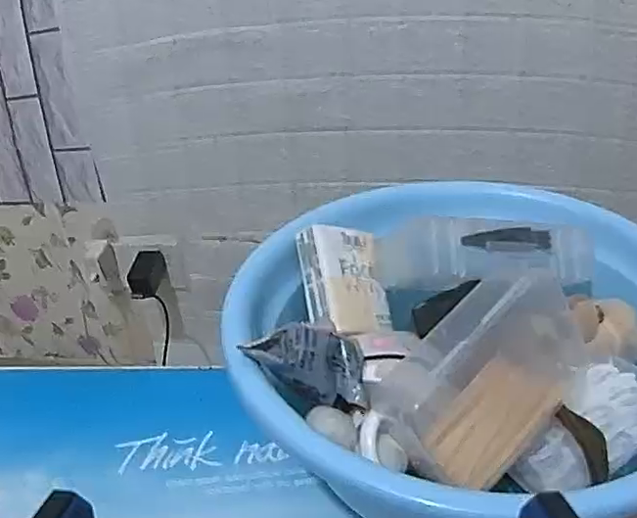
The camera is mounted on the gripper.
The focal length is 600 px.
1. How far from the camera would you say the carton located at column 347, row 278 is? Don't guess: give NOT_FOUND if it isn't shown.
around 324 millimeters
2. Which lies at the greater depth: the spot at pixel column 32, row 81 or the dark crumpled packet? Don't guess: give NOT_FOUND if it isn't shown.
the spot at pixel column 32, row 81
3. Estimate the distance from the camera to the spot at pixel column 552, row 333.
around 251 millimeters
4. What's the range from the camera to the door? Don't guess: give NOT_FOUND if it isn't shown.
NOT_FOUND
5. Checking: how far is the spot at pixel column 607, row 417 from the spot at pixel column 518, row 343?
around 53 millimeters
